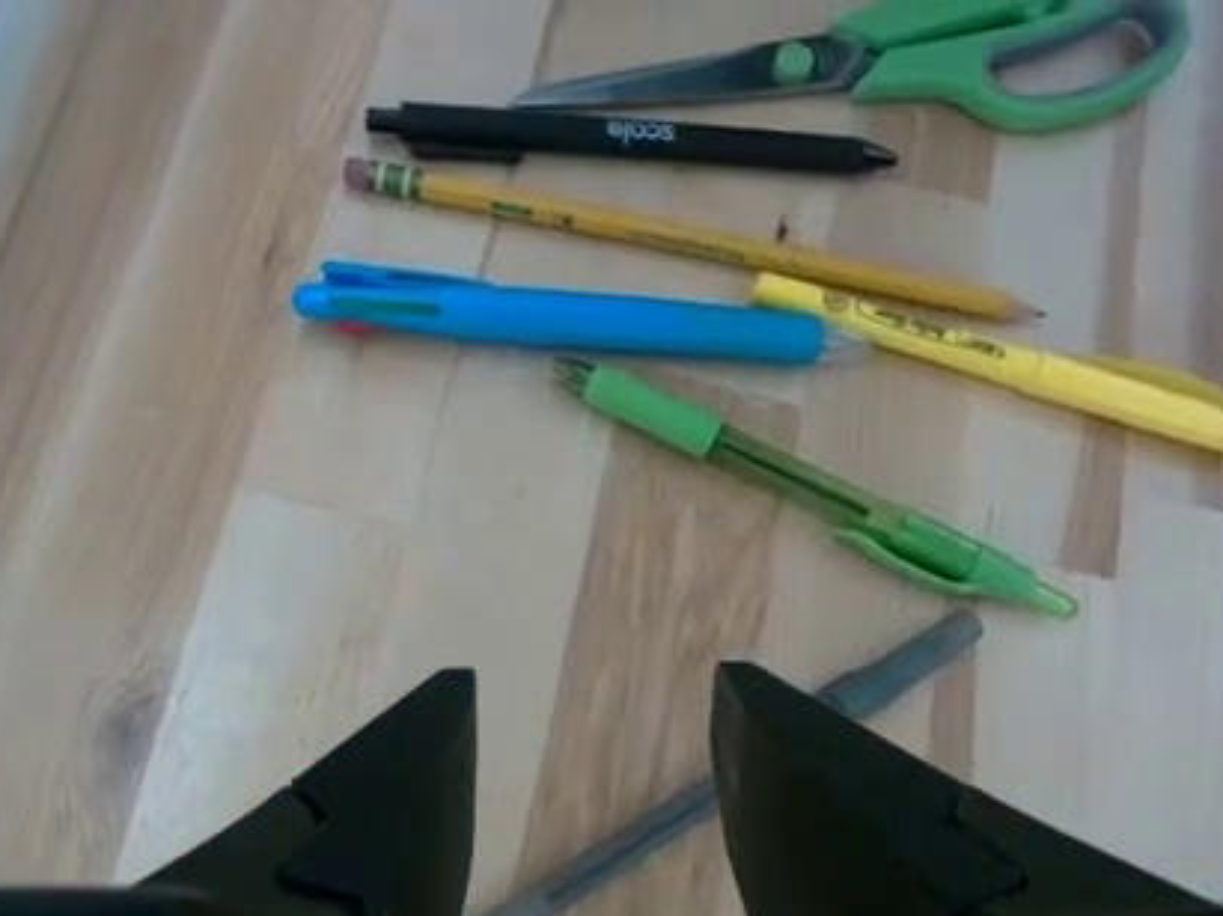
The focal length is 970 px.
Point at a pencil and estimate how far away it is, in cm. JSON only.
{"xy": [376, 176], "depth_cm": 25.5}
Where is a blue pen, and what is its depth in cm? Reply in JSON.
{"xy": [370, 295], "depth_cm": 23.8}
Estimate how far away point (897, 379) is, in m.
0.255
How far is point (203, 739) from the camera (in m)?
0.222
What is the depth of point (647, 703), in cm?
23.1
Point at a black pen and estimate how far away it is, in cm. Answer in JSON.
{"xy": [450, 132], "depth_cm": 25.8}
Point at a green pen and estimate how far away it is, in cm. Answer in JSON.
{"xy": [906, 539], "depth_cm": 23.7}
